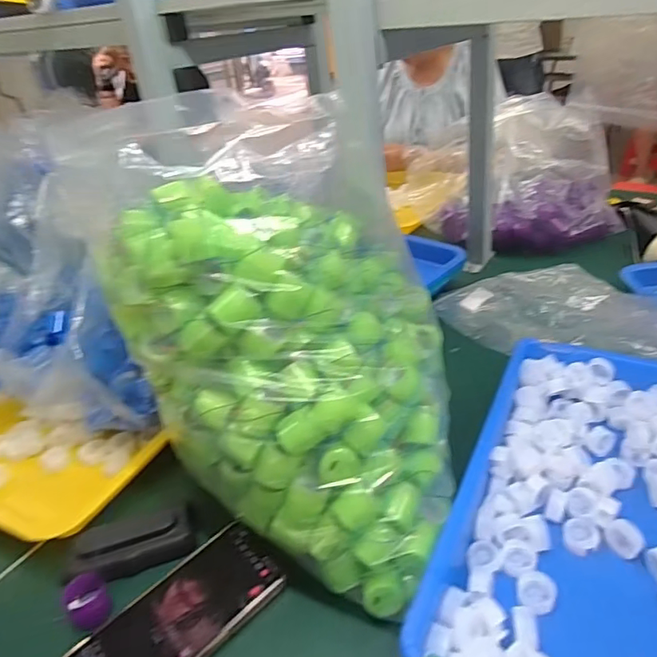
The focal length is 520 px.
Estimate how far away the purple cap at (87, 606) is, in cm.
41.9
